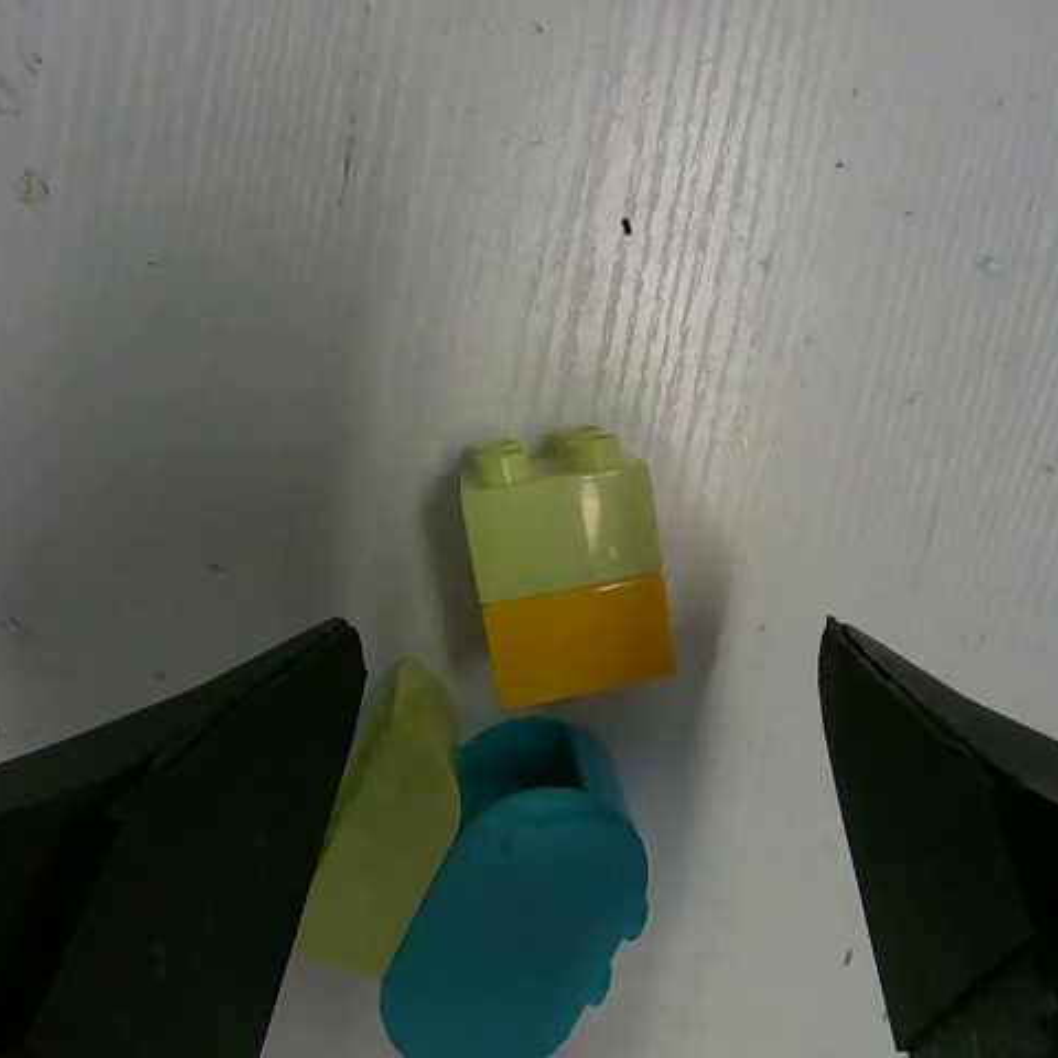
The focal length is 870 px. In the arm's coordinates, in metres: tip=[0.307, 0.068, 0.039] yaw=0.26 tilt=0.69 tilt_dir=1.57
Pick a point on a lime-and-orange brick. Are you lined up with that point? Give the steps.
Lime-and-orange brick: at (563, 519)
Spot straight below the gripper: (587, 637)
Gap right in the image ≈ -0.004 m
Gap up in the image ≈ 0.021 m
Image right, in the arm's axes = (cos(yaw), sin(yaw)) = (cos(0.26), sin(0.26)) = (0.966, 0.257)
Image up, in the arm's axes = (-sin(yaw), cos(yaw)) = (-0.257, 0.966)
Move = gap right · image right + gap up · image up = -0.004 · (0.966, 0.257) + 0.021 · (-0.257, 0.966) = (-0.009, 0.019) m
Goal = tip + move = (0.307, 0.068) + (-0.009, 0.019) = (0.298, 0.087) m
Distance to move = √((-0.009)² + 0.019²) = 0.021 m
Lined up (within 0.02 m)? 0.021 ≥ 0.02, so no
